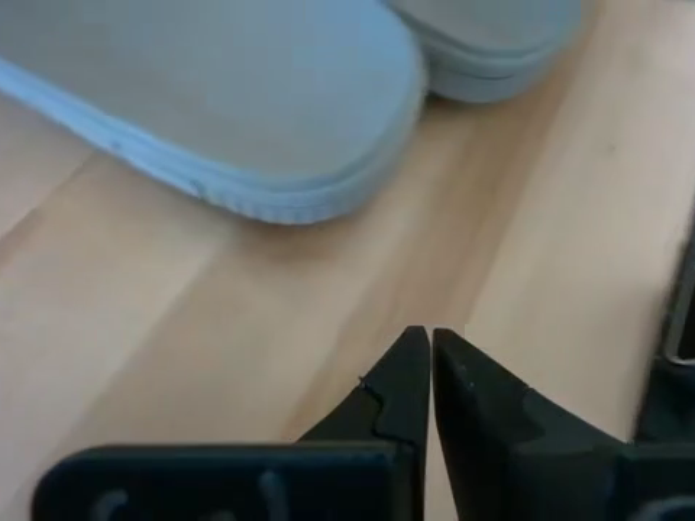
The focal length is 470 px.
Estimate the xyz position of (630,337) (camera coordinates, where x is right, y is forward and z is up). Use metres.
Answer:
(0.106, 0.165, -0.029)

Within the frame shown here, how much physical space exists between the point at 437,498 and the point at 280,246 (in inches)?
3.56

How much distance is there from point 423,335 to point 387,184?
0.254 ft

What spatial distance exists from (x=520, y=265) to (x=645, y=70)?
0.134 m

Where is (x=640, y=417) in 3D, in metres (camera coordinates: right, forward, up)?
(0.101, 0.152, -0.054)

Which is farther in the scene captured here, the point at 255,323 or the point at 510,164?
the point at 510,164

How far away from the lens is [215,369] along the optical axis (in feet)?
0.444

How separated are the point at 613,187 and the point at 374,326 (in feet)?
0.396

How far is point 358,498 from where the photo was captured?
35mm

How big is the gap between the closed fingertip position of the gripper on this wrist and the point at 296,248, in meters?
0.061

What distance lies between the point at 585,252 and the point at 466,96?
0.248ft

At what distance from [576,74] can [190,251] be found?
18.1 cm

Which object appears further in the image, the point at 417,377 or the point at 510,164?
the point at 510,164

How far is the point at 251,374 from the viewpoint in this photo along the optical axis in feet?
0.449

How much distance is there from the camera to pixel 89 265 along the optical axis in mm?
137

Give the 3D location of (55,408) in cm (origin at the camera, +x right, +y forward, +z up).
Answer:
(-7.4, 12.5, -3.8)

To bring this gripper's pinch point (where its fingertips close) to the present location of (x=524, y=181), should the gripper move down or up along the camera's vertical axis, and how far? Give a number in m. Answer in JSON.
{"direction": "up", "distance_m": 0.051}

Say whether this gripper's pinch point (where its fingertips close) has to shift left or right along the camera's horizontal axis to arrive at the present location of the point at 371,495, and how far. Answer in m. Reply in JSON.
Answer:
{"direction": "left", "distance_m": 0.018}

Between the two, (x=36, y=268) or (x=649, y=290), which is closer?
(x=36, y=268)

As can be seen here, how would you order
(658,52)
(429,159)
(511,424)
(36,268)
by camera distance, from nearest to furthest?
(511,424)
(36,268)
(429,159)
(658,52)

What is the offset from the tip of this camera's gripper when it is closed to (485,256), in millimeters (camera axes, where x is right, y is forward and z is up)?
(30, 56, 21)

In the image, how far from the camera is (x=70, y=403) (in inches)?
4.96

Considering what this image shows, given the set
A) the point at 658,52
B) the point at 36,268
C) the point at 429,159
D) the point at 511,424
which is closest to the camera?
the point at 511,424

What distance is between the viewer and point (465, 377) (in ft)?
0.253

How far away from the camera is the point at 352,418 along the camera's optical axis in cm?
6.4

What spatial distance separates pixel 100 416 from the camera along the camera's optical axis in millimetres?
126

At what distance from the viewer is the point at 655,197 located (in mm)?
190
